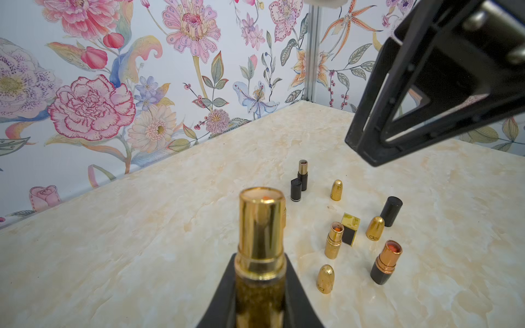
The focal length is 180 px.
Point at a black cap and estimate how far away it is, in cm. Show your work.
Pixel: (296, 182)
Endpoints: (295, 201), (296, 178)
Apparent size = √((296 - 295)² + (201 - 178)²) = 23 px
Physical size ≈ 4.4 cm
Depth = focal length × physical size / apparent size = 180 × 4.4 / 23 = 34.4 cm
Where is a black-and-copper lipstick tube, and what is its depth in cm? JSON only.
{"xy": [383, 268], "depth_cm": 22.5}
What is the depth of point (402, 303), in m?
0.225
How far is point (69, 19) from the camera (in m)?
0.351
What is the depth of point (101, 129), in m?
0.442
